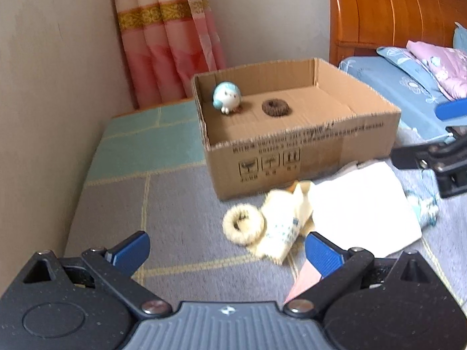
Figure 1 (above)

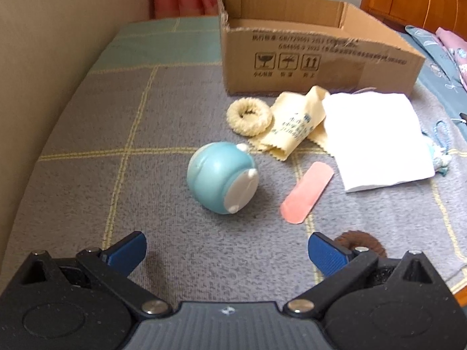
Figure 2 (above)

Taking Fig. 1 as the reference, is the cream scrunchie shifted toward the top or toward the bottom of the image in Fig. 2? Toward the top.
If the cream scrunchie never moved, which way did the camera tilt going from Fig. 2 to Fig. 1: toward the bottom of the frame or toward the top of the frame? Toward the top of the frame.
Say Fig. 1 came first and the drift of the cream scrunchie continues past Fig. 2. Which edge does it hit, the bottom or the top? The top.
